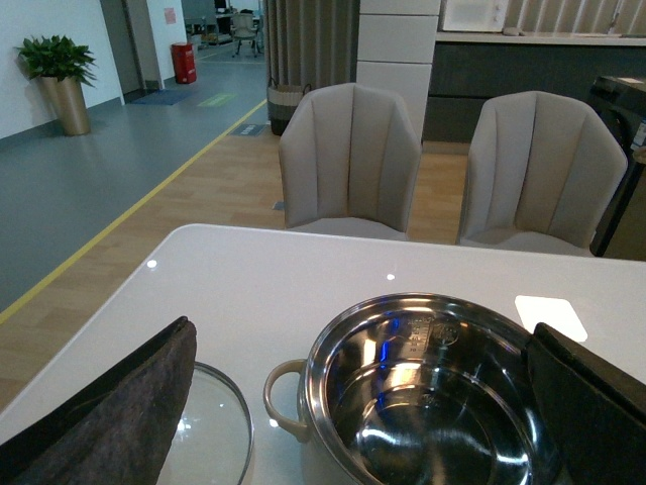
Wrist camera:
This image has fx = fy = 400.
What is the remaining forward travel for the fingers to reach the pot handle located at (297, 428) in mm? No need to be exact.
About 139 mm.
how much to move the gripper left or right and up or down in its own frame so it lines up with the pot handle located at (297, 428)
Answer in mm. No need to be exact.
29 mm left, 230 mm down.
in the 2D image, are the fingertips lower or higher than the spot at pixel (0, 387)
Higher.
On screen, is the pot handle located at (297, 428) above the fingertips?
No.
